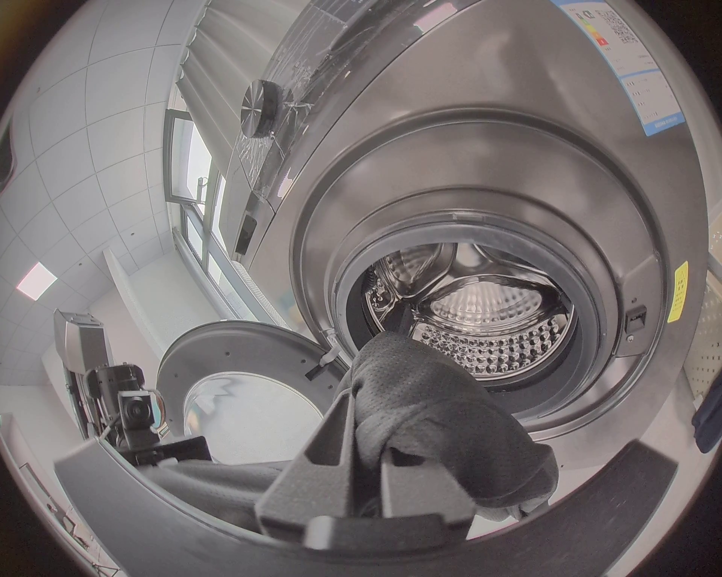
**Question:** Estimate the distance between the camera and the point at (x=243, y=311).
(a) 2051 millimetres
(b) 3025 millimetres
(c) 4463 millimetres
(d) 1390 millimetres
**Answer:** b

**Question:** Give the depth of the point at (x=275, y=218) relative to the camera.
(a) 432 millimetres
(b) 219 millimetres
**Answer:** b

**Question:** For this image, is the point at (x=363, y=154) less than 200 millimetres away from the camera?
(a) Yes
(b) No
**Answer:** a

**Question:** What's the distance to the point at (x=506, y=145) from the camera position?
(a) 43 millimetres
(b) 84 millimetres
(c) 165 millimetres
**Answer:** b

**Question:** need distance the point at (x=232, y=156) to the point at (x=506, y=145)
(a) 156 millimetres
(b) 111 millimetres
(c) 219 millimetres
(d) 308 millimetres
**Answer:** d

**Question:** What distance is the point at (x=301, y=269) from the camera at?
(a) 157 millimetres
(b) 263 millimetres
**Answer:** b

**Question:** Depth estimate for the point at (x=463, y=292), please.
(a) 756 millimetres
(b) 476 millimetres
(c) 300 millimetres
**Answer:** b

